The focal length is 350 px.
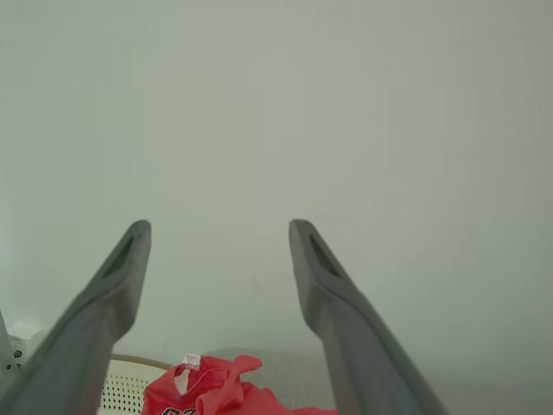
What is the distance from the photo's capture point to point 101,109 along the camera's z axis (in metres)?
0.520

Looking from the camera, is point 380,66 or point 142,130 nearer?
point 380,66

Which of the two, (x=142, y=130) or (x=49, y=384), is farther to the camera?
(x=142, y=130)

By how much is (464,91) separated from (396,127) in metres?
0.082

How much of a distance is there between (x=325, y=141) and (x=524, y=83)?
8.89 inches

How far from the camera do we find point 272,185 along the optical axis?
511 millimetres

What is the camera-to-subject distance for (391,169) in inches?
18.91

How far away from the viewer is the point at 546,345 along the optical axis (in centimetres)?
49.7

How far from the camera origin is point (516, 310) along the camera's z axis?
49.3cm

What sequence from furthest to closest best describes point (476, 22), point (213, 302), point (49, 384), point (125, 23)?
point (213, 302), point (125, 23), point (476, 22), point (49, 384)

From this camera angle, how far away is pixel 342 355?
0.236 feet

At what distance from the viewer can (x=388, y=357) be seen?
0.223ft

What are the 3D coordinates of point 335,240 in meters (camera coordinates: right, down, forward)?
(0.079, 0.046, 0.514)

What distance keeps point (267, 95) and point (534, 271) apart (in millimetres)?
396

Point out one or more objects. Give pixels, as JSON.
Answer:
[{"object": "basket", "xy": [125, 393]}, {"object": "garment", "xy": [222, 414]}]

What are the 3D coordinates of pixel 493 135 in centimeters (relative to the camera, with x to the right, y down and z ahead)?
(25.1, -8.5, 45.3)

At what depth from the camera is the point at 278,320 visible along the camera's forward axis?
555mm

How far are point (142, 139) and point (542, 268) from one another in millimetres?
560
